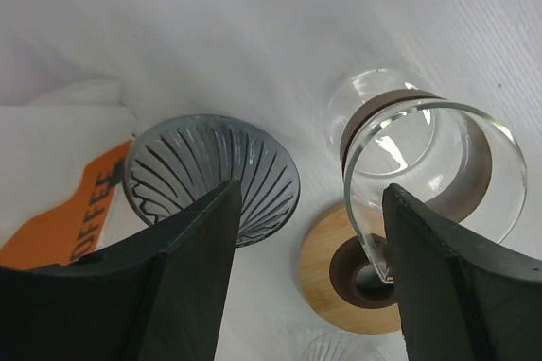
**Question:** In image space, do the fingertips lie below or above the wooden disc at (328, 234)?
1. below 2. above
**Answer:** 2.

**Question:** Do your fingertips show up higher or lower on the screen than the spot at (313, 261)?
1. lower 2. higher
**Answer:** 2.

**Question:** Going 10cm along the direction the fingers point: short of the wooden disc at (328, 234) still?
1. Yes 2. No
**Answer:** 2.

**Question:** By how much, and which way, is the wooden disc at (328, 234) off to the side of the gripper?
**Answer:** right: 0.015m

